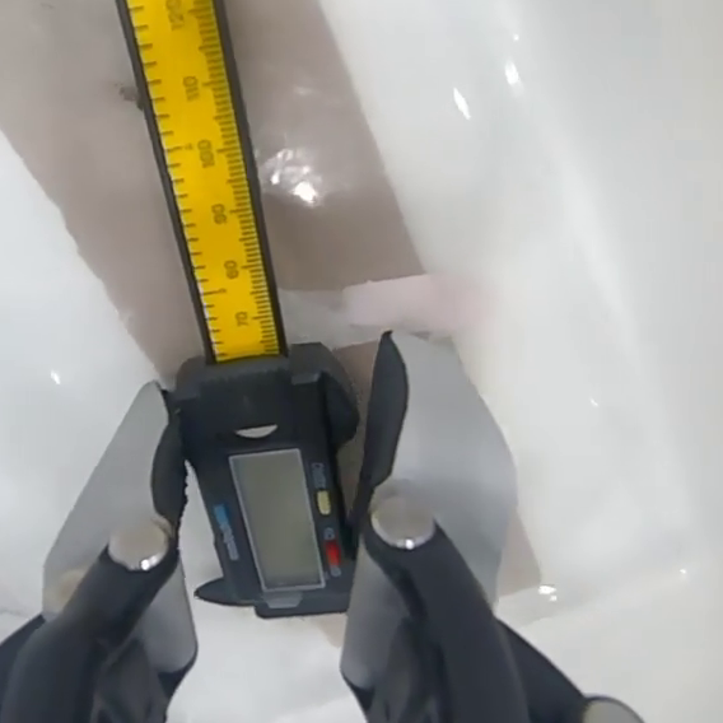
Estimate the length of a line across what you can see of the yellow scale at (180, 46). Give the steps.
Actual span ~ 1.5 cm
Opposite edges: (133, 61), (227, 42)
Span in pixels = sqrt((227 - 133)**2 + (61 - 42)**2) = 96 px
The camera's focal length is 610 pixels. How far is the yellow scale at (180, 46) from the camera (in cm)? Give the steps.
Depth = focal length * actual span / span in pixels = 610 * 1.5 / 96 = 9.5 cm
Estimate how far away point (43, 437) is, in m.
0.139
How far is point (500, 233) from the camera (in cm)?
11.6
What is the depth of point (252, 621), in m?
0.172
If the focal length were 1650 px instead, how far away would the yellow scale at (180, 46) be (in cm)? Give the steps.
Depth = focal length * actual span / span in pixels = 1650 * 1.5 / 96 = 25.8 cm
